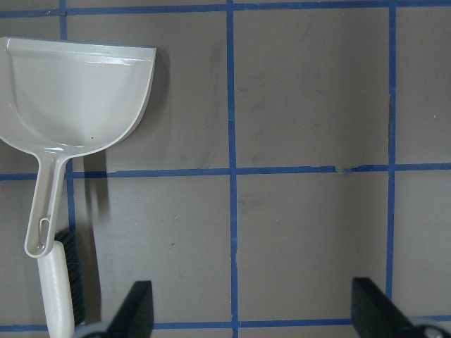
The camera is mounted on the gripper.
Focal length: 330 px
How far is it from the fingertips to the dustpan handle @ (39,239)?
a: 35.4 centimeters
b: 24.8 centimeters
a: 35.4 centimeters

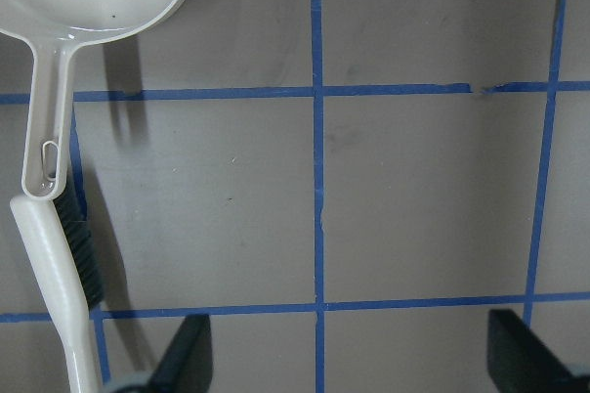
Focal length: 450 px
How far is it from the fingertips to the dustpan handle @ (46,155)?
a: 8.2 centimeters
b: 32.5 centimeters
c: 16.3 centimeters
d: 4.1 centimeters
b: 32.5 centimeters

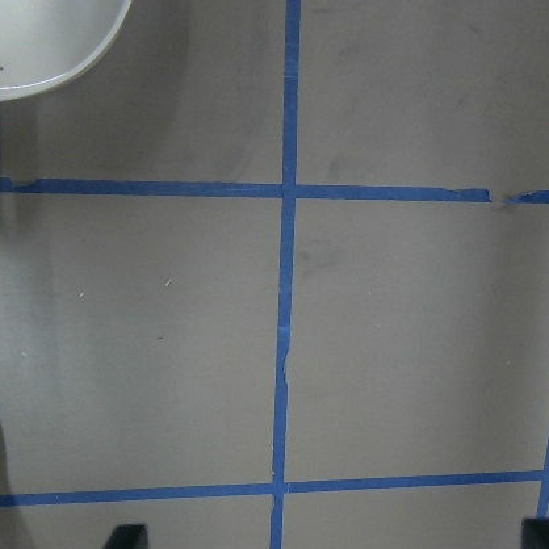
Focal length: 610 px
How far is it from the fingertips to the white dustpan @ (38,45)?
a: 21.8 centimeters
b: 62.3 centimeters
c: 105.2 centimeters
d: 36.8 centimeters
d: 36.8 centimeters

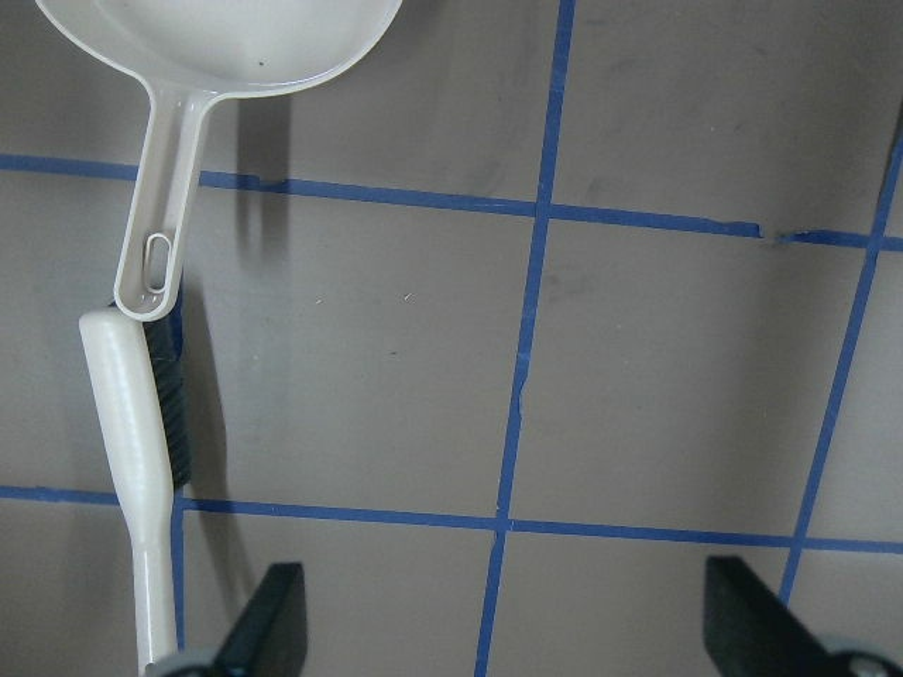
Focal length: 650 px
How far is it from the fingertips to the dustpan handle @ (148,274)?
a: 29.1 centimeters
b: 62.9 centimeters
a: 29.1 centimeters

